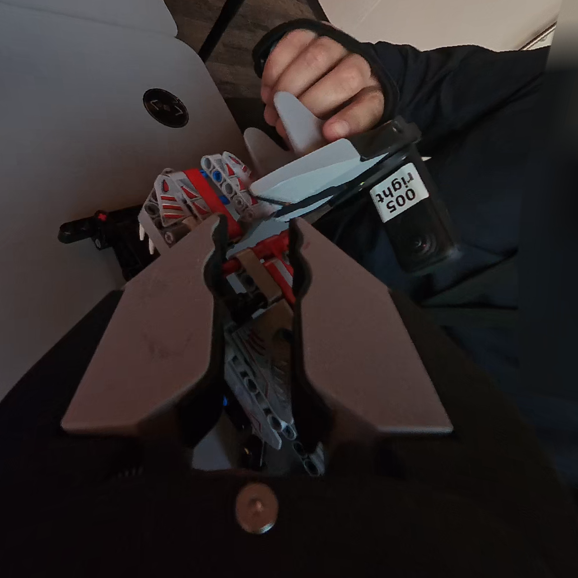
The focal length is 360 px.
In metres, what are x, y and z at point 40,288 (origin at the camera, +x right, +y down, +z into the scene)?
(-0.117, -0.001, 0.162)

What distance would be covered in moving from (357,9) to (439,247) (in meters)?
2.80

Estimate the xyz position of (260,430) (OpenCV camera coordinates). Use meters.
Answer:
(-0.012, 0.056, 0.153)

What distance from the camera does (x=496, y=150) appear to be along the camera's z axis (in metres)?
0.34

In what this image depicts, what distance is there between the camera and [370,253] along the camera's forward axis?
1.237 feet

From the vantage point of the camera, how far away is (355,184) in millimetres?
242

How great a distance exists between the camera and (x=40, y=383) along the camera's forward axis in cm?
6.9

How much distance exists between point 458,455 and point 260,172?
0.553 feet

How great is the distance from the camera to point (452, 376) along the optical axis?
77 millimetres

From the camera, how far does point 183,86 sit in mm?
269

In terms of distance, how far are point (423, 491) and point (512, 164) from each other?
35.7 cm

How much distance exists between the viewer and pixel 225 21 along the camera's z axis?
793 millimetres

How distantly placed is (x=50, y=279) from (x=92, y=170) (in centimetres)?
7.2

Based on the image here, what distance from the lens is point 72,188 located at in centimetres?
18.6

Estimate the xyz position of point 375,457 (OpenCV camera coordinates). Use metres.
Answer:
(0.015, 0.029, 0.069)

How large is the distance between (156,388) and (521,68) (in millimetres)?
438

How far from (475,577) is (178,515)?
0.04 m

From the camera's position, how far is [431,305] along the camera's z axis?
0.36 m

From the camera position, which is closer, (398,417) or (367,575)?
(367,575)
